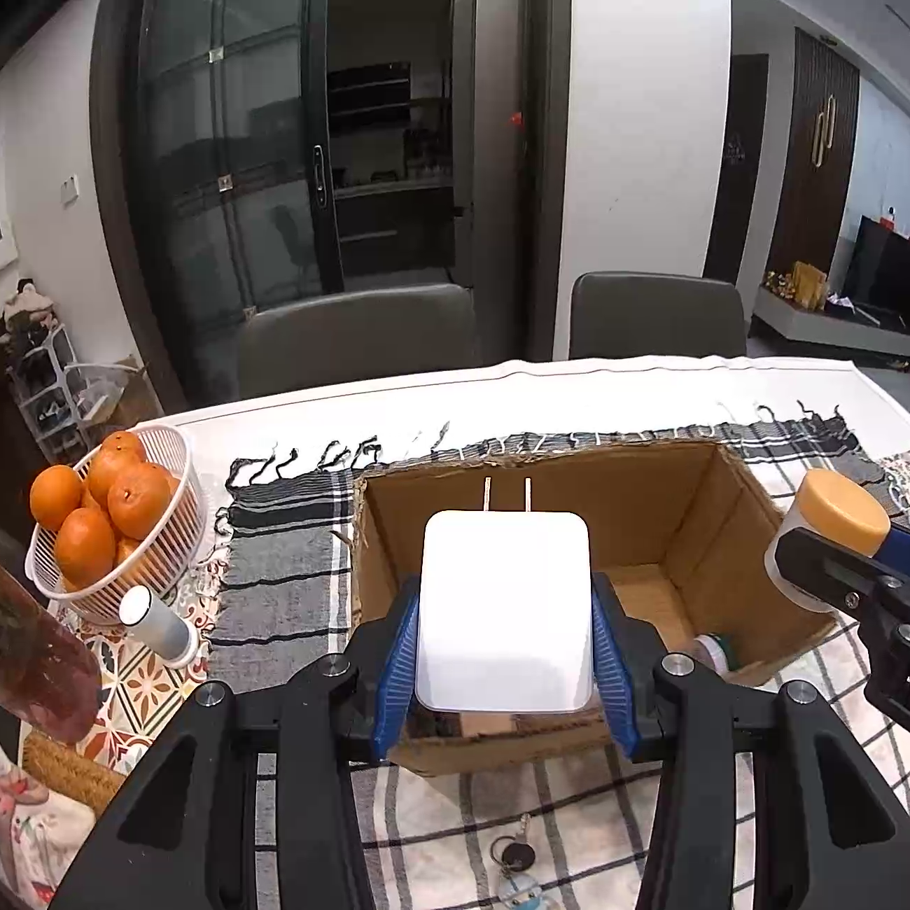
**teleop here, will the white charger fit between the pads at 3 inches open? Write 1 for yes and 0 for no.**
1

**What is the direct line distance between the small white cylinder at (159, 624) and the open cardboard box at (684, 512)? Roughly is fine.**
17 inches

**Out of the small white cylinder and the white charger, which is closer in?**
the white charger

